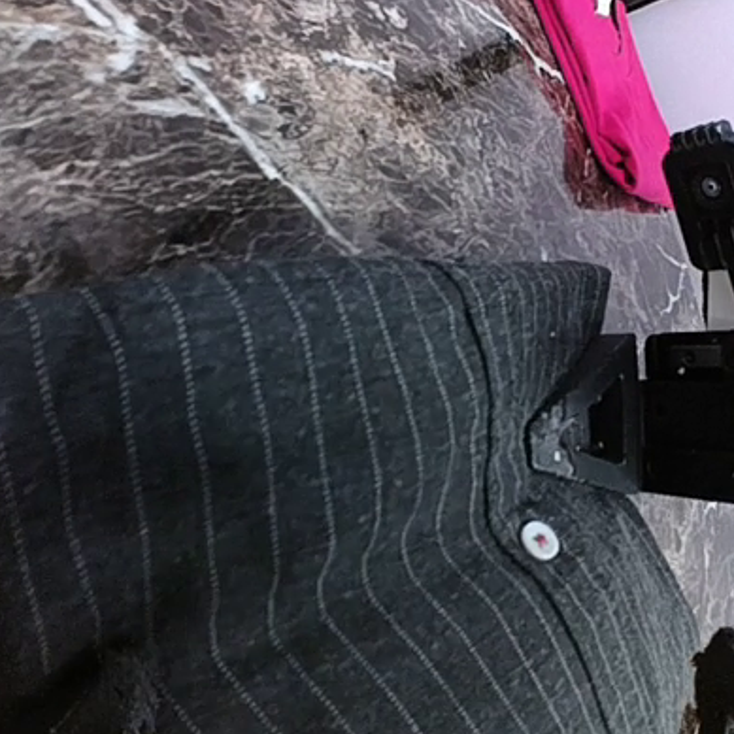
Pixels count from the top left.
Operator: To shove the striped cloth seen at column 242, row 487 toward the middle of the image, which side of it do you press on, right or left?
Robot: left
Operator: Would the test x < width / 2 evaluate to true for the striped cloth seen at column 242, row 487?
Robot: yes
